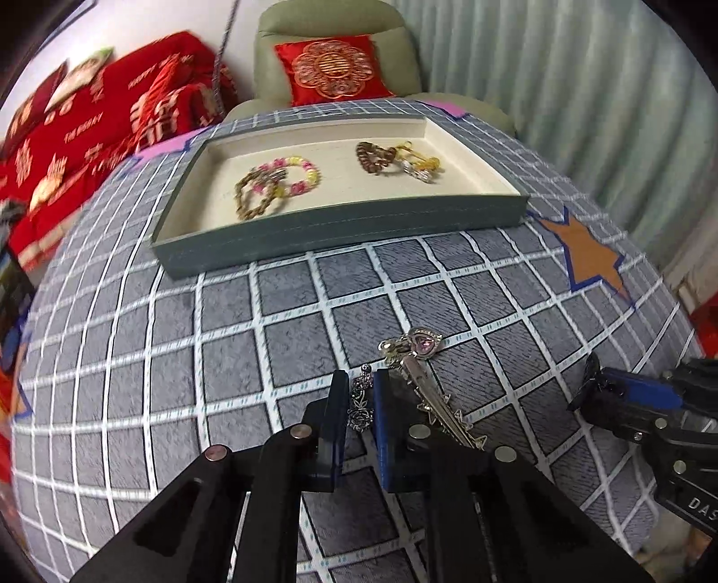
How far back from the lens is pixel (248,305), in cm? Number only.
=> 15.6
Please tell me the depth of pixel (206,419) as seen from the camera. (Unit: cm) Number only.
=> 11.5
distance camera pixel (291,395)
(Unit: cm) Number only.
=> 12.7
